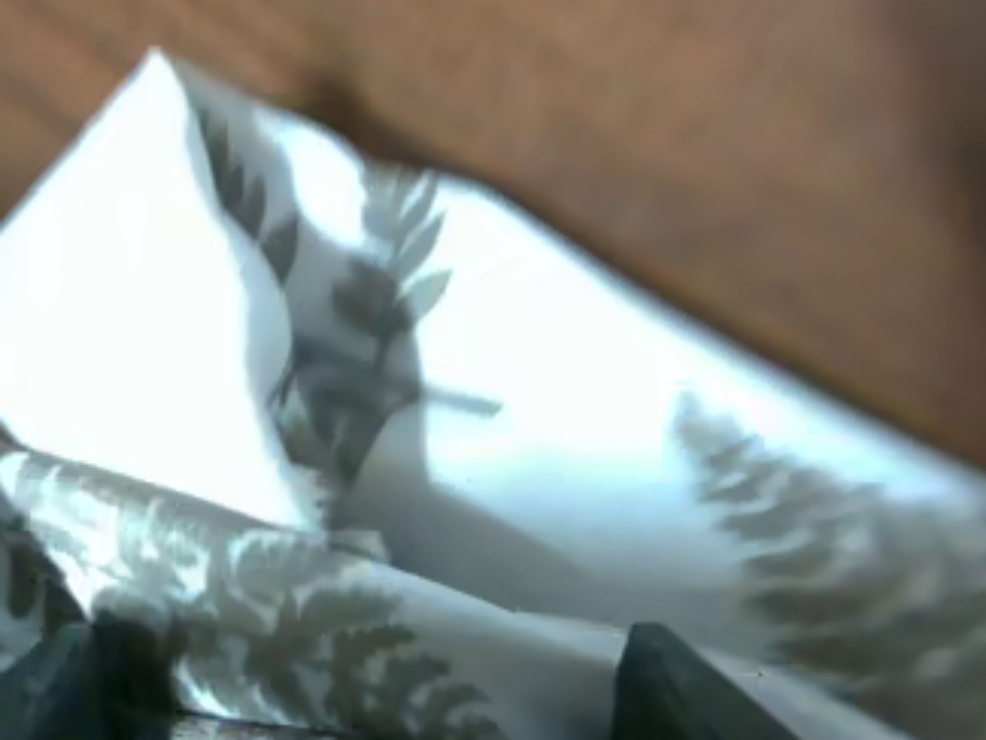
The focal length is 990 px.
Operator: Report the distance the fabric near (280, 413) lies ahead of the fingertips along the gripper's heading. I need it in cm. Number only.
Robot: 2
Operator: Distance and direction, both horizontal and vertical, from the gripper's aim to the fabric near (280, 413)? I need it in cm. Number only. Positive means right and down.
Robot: -1, -2
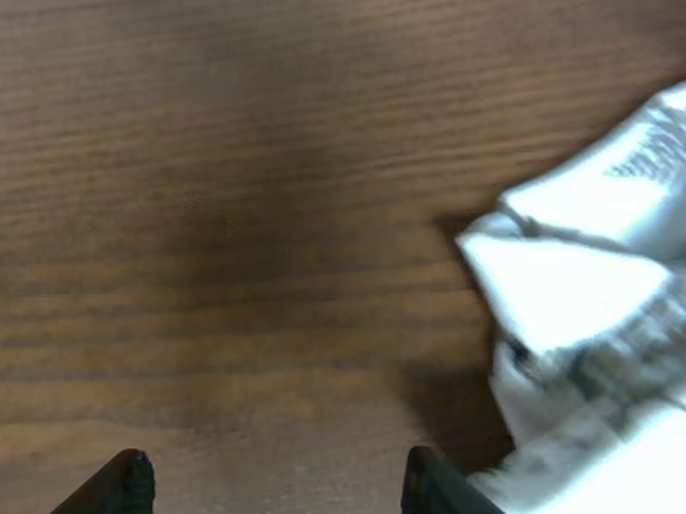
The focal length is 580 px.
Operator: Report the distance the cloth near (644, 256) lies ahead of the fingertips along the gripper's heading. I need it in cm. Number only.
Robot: 12
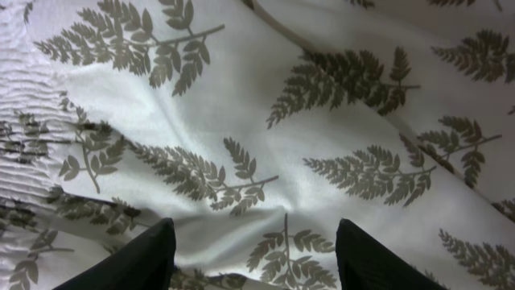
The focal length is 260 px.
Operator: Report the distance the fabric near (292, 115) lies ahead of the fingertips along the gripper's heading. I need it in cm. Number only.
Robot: 8
